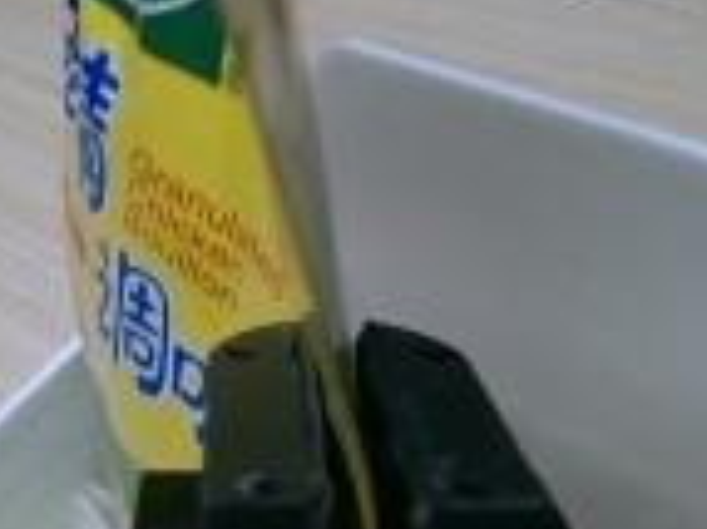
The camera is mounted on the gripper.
Point (674, 239) vs the yellow pouch at (165, 111), which is nearer the lens? Answer: the yellow pouch at (165, 111)
Depth to the white tray at (664, 289), please. No need to be exact. Answer: about 21 cm
So how far is the yellow pouch at (165, 111) from the white tray at (664, 289)? No need to be exact. Answer: about 14 cm
Need depth of point (491, 42) from the camera. No need to be exact. Answer: about 38 cm
Any idea how far point (126, 333) is from point (412, 145)? No need to be exact. Answer: about 12 cm
Is point (669, 229) or point (185, 135) the nearer one? Answer: point (185, 135)
